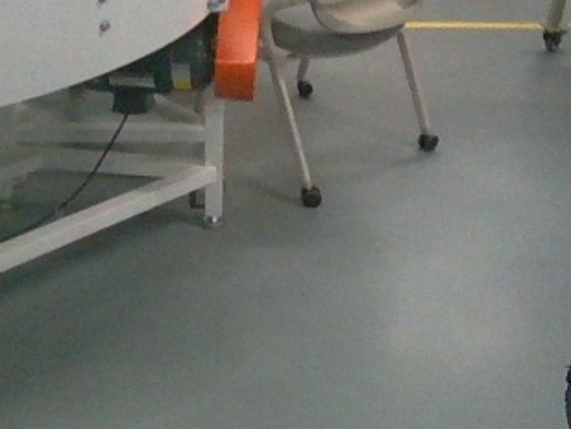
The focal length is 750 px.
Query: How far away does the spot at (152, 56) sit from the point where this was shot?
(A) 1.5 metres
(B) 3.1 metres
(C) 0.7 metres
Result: (A) 1.5 metres
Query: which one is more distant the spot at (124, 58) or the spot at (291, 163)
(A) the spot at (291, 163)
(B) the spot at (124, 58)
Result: (A) the spot at (291, 163)
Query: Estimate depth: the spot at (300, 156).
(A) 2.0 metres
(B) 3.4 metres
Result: (A) 2.0 metres
